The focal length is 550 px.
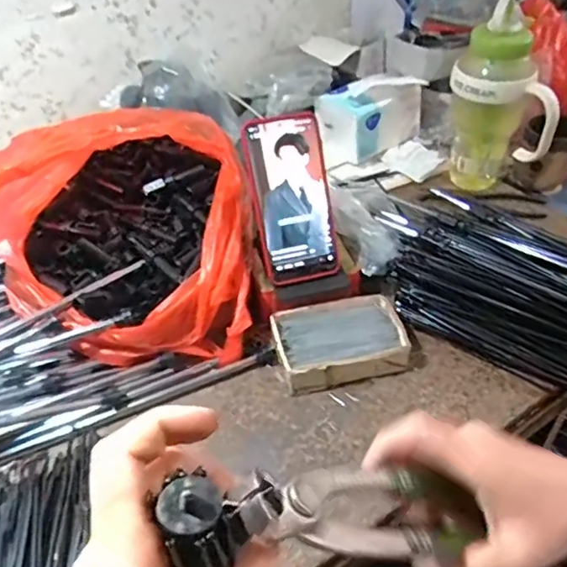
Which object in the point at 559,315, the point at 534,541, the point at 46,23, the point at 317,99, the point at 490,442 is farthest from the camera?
the point at 317,99

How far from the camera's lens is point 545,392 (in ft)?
1.734

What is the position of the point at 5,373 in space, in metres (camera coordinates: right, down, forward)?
(-0.261, 0.086, 0.533)

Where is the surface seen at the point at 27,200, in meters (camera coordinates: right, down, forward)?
(-0.260, -0.083, 0.587)

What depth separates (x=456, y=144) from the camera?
82.3 centimetres

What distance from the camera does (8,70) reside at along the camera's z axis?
0.741m

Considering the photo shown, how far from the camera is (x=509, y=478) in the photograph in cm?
26.8

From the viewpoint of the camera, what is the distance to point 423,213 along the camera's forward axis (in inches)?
26.82

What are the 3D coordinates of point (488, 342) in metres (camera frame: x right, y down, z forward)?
(0.217, 0.062, 0.568)

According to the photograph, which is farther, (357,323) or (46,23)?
(46,23)

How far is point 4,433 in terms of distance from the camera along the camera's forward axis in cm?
50.6

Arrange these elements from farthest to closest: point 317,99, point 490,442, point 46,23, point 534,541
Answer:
point 317,99 → point 46,23 → point 490,442 → point 534,541

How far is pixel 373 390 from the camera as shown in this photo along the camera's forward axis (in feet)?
1.790

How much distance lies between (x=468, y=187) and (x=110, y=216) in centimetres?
50.3

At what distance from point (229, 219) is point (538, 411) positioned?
36.6cm

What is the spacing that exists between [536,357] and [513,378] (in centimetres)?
3.2

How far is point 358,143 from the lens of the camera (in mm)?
823

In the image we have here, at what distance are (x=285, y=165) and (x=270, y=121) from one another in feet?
0.147

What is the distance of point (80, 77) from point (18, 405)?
478 millimetres

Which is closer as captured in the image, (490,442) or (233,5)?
(490,442)

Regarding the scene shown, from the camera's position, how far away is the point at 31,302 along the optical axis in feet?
1.863

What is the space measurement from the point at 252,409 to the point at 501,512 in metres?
0.310

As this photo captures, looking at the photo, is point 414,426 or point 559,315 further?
point 559,315
